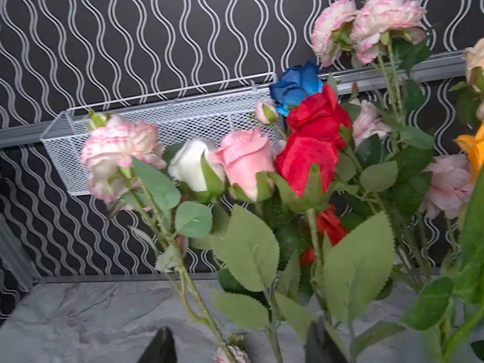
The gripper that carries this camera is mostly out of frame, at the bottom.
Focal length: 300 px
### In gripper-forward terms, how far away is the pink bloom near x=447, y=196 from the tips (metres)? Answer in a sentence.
Measured along the approach axis, the fingertips are short of the pink bloom near x=447, y=196 by 0.215 m.

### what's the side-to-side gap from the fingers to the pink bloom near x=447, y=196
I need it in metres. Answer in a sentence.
To line the gripper up with the pink bloom near x=447, y=196, it needs to move 0.227 m right.

